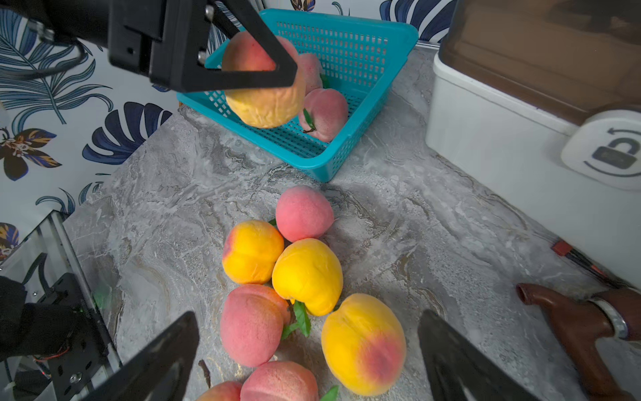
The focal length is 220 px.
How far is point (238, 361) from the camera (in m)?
0.231
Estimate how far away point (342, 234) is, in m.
0.323
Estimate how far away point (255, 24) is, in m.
0.134
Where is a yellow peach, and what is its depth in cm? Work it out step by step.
Position in the image: (364, 344)
Edges: (335, 376), (395, 316)
Size in the image = √((395 - 335)² + (376 - 316)²) = 85 px
Actual size ≈ 7.5 cm
Depth = focal length · actual size / size in the image = 220 · 7.5 / 85 = 19.4 cm
